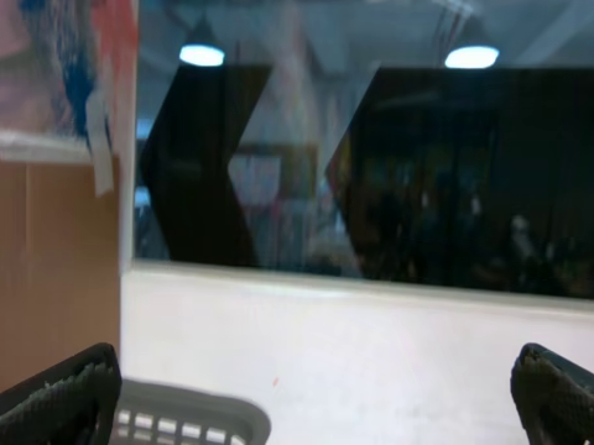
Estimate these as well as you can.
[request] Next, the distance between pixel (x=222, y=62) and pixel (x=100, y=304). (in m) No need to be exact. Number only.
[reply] 0.53
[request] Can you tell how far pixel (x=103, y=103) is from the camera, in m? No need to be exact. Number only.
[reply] 0.77
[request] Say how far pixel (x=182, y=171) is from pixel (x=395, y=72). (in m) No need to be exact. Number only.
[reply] 0.47
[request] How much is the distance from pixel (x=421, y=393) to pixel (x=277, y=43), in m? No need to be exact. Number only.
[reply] 0.72
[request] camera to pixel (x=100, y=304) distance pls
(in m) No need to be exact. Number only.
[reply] 0.80
